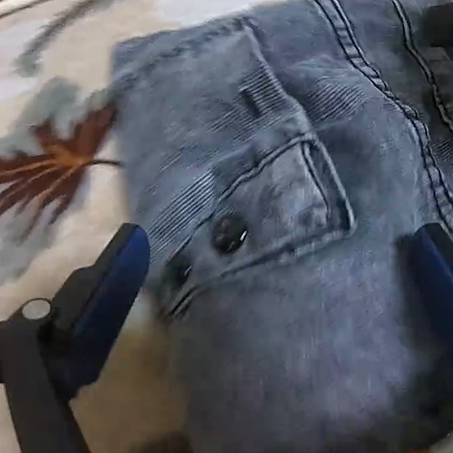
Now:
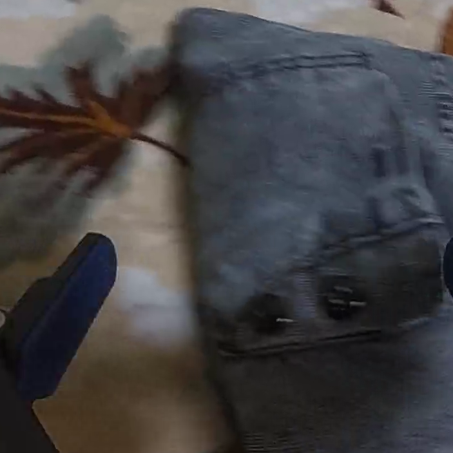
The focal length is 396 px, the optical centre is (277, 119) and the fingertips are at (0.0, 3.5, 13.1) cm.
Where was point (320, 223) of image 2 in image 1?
[213, 175]
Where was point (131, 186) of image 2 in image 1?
[91, 202]
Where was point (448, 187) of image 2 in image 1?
[338, 107]
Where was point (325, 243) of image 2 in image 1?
[218, 192]
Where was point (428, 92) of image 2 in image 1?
[322, 29]
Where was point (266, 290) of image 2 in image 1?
[178, 250]
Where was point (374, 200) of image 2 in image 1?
[254, 139]
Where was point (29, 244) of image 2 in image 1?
[16, 268]
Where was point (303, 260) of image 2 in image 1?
[205, 213]
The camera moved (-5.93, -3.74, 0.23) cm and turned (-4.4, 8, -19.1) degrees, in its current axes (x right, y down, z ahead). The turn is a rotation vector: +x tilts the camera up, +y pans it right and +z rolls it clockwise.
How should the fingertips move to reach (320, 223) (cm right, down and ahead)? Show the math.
Match in image 1: (213, 175)
Lens distortion: small
Without the rotation = (213, 175) rotated by (4.4, -8, 19.1) degrees = (146, 112)
Parallax in x = 146 - 320 = -174 px
Pixels from centre = 146 - 277 = -131 px
Depth = (focal length · move right - pixels from centre · move ahead) / parallax = (396 · (-5.93) - (-131) · 0.23) / (-174) = (-2348.28 - (-30.13)) / (-174) = -2318.15 / (-174) = 13.3 cm
Right of the camera = (x - centre x) · depth / focal length = (320 - 277) · 13.3 / 396 = 1.4 cm
Down from the camera = (y - centre y) · depth / focal length = (223 - 119) · 13.3 / 396 = 3.5 cm
Offset = (right, down, depth) - fingertips = (1.4, 3.5, 13.3) - (0.0, 3.5, 13.1) = (1.4, 0.0, 0.2) cm
Between the fingers? yes
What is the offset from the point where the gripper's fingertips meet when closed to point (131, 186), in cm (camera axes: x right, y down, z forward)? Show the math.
Match in image 1: (91, 202)
Lens distortion: too large to triangulate
Depth by eye ≈ 16.1 cm
Right of the camera ≈ -6.3 cm
Down from the camera ≈ 2.9 cm
Offset = (right, down, depth) - fingertips = (-6.3, 2.9, 16.1) - (0.0, 3.5, 13.1) = (-6.3, -0.6, 3.0) cm
Between the fingers? no
